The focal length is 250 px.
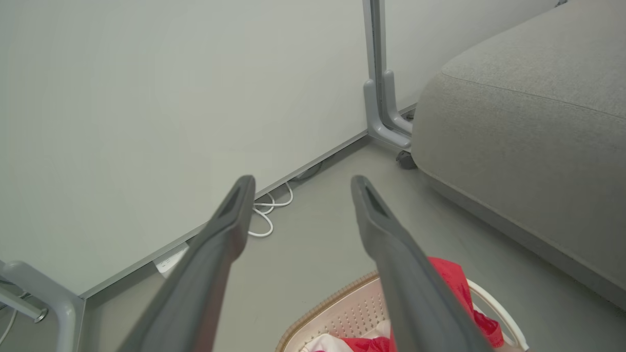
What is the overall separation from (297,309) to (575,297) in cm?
51.4

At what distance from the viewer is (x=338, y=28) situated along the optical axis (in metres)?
0.614

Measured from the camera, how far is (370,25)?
0.659 metres

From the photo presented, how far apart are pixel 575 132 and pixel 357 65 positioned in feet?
1.687

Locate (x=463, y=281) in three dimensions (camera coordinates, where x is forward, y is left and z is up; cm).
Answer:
(33.8, -20.1, -14.2)

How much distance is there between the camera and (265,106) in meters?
0.613

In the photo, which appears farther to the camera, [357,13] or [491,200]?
[357,13]

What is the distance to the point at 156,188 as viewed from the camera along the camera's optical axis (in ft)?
1.873

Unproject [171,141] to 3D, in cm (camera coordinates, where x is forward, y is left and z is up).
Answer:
(53.9, 30.8, 7.6)

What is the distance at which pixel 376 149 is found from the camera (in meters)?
0.876

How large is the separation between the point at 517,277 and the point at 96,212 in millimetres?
875

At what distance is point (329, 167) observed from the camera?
2.830 ft

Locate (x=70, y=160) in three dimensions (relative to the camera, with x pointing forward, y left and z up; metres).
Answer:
(0.458, 0.464, 0.028)

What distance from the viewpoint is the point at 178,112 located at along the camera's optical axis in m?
0.519

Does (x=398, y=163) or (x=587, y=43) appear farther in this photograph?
(x=398, y=163)

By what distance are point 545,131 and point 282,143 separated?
0.539 metres

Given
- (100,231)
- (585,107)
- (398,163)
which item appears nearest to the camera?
(585,107)

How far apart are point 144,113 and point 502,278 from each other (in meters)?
0.781

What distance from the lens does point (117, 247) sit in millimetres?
589

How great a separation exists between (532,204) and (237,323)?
0.600 metres

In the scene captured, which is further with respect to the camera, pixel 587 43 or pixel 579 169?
pixel 587 43

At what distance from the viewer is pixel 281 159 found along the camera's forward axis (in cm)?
71.6

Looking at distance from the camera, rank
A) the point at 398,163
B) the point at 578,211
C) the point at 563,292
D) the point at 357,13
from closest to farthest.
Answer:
the point at 578,211, the point at 563,292, the point at 357,13, the point at 398,163
